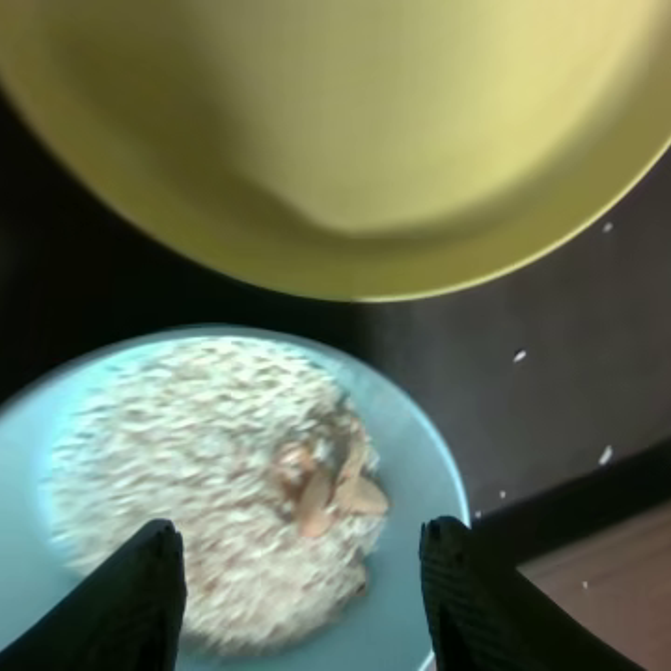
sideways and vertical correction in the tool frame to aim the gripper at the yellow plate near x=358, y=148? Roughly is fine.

Right 2 centimetres, up 5 centimetres.

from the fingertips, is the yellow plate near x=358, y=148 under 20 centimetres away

Yes.

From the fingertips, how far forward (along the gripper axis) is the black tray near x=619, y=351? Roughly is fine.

9 centimetres.

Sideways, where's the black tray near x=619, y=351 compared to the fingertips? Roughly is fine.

Right 10 centimetres.

